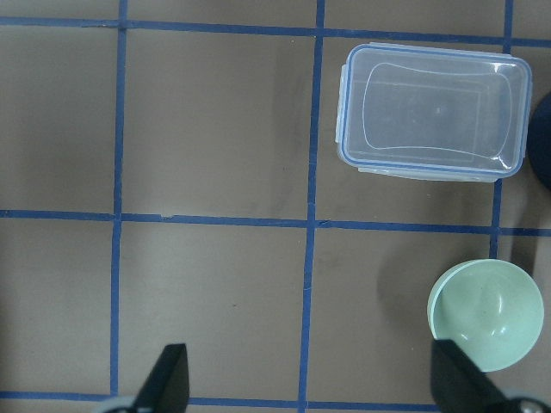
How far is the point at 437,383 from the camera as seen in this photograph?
5.52 inches

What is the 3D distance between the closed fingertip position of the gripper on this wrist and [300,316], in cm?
36.6

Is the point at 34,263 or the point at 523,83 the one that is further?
the point at 34,263

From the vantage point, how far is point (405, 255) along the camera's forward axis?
51.3cm

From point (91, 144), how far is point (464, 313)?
20.42 inches

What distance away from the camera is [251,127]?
1.642 ft

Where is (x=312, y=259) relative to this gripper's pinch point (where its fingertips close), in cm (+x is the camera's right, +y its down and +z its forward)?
(3.3, 1.0, 35.1)

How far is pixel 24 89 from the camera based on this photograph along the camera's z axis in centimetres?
49.3

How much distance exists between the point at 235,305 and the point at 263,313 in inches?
1.50

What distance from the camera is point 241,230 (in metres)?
0.51

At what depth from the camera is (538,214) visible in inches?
20.18

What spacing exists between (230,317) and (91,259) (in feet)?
0.62

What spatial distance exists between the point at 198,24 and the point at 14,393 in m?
0.53

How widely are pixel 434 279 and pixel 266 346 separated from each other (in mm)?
233

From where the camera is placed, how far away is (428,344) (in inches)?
20.52

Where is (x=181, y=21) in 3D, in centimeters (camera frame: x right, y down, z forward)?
(-11.8, -22.8, 49.1)

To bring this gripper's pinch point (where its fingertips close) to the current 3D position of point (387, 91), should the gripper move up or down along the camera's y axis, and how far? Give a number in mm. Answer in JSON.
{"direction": "up", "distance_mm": 179}

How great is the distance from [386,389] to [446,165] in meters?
0.30

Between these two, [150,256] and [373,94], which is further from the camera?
[150,256]

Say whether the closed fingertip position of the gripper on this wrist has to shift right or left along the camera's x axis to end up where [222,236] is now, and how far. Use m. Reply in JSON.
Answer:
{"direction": "left", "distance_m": 0.081}

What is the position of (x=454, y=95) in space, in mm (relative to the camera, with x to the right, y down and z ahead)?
(188, -118, 426)

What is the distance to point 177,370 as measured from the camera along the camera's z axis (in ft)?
0.43

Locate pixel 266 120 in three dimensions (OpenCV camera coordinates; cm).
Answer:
(-1.4, -10.7, 50.0)

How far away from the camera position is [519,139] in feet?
1.41

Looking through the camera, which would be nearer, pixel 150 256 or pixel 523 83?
pixel 523 83
